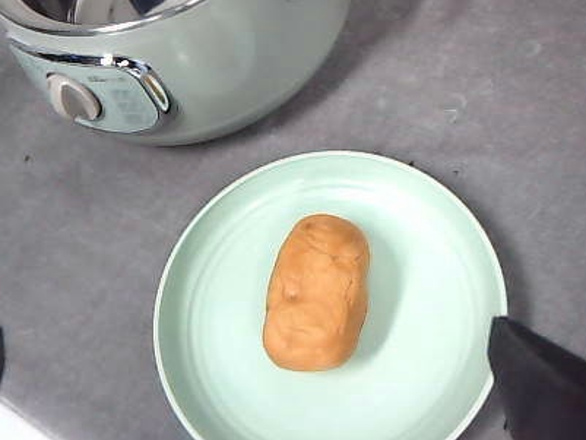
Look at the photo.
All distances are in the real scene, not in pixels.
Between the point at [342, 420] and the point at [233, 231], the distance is 13.3 centimeters.
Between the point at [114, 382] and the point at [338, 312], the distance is 15.7 centimeters.
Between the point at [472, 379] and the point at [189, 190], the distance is 22.3 centimeters.
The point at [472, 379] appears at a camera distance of 35.0 centimeters.
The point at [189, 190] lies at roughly 46.2 centimeters from the camera.
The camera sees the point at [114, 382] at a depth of 40.9 centimeters.
